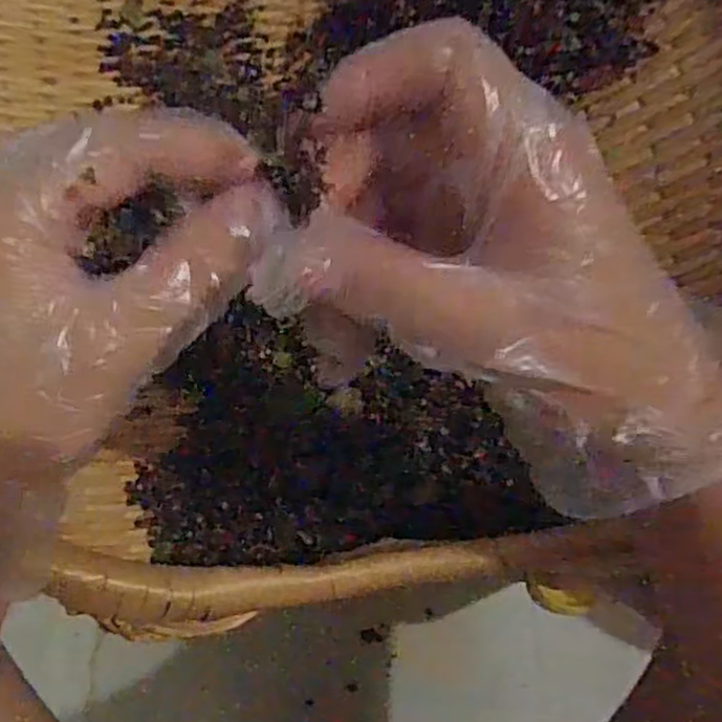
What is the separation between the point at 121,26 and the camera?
1.561 feet

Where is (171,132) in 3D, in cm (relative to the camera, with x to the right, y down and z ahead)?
(-5.0, -5.6, 18.6)

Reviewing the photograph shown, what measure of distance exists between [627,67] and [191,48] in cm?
25.7

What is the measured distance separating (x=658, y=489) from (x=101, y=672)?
2.472ft

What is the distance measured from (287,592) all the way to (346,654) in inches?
22.12

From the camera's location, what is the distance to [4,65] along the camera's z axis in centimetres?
43.5

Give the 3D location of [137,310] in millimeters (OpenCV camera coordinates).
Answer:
(-57, -11, 177)

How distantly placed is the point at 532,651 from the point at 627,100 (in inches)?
23.78

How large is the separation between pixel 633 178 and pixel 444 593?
0.537 meters

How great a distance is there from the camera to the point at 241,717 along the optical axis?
0.783m

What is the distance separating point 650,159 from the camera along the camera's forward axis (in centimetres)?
42.8

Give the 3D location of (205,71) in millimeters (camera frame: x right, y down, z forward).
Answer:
(-105, -181, 483)

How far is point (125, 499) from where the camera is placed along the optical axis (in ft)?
1.214

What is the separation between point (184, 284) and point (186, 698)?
74.9 centimetres

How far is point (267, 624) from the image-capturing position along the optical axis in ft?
2.687

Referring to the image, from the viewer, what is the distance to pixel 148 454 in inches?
14.95

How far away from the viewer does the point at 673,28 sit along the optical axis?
43.4 cm

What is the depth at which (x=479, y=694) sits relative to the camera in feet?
2.789
